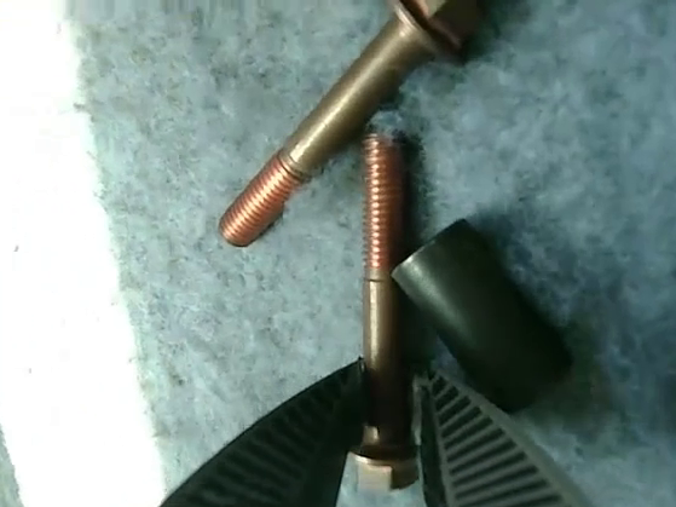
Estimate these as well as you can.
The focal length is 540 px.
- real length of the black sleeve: 3 cm
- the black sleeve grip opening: 2 cm
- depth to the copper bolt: 11 cm
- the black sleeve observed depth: 10 cm
